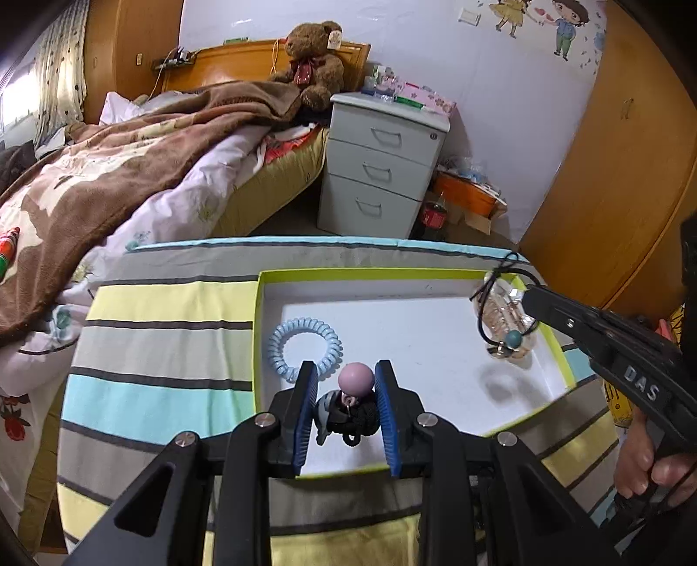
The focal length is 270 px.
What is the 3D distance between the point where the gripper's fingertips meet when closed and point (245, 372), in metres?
0.09

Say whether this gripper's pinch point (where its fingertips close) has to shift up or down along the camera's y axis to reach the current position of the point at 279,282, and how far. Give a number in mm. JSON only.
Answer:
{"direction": "up", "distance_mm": 49}

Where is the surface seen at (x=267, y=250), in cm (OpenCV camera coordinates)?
(-7.9, -5.0, 26.4)

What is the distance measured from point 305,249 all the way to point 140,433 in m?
0.23

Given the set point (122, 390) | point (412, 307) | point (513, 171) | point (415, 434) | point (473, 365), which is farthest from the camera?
point (513, 171)

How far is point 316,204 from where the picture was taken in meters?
1.22

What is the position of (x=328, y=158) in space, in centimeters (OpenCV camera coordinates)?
(-5.9, -51.3, 87.7)

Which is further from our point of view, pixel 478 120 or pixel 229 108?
pixel 478 120

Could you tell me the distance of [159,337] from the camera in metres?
0.18

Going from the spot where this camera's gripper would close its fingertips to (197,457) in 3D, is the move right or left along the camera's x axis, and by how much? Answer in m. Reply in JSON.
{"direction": "left", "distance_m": 0.041}

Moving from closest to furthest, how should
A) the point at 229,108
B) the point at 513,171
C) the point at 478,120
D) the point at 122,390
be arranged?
the point at 122,390
the point at 229,108
the point at 478,120
the point at 513,171

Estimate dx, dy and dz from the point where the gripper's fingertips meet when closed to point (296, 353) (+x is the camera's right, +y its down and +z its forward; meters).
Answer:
(-0.036, 0.005, 0.065)

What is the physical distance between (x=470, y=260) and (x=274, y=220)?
3.115 ft

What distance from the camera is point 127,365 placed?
15.9 cm

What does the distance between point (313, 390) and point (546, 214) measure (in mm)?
1391

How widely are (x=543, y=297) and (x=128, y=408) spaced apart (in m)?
0.29

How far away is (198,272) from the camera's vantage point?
0.764ft

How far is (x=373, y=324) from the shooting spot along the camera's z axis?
22.6 cm

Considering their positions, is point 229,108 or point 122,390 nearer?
point 122,390

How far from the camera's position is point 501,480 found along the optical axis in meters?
0.05

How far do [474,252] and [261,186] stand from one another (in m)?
0.58

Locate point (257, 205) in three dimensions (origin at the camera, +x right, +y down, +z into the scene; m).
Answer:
(-0.240, -0.262, 0.682)

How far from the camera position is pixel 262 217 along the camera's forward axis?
2.391ft

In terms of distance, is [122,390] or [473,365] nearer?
[122,390]

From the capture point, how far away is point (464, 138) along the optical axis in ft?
3.33

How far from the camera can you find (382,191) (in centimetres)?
91.3

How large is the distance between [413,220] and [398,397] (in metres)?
0.96
